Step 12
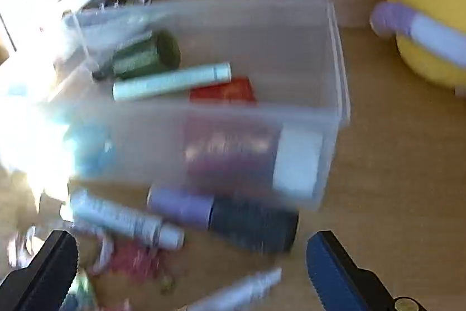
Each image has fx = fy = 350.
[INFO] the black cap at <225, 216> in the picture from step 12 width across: 0.025 meters
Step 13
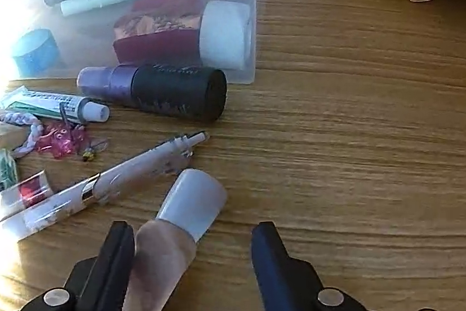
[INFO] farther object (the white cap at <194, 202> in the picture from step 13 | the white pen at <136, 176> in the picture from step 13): the white pen
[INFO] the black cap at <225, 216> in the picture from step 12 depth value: 0.179 meters
